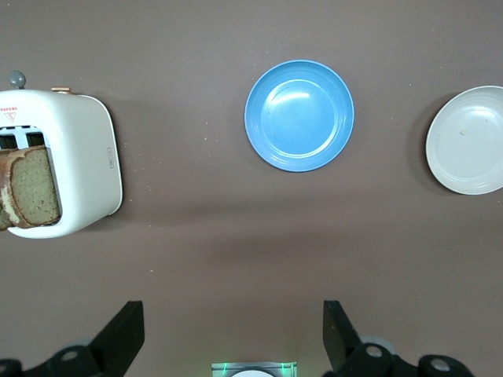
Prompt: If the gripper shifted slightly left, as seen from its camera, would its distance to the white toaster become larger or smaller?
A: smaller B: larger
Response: A

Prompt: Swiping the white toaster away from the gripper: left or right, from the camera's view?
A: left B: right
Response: A

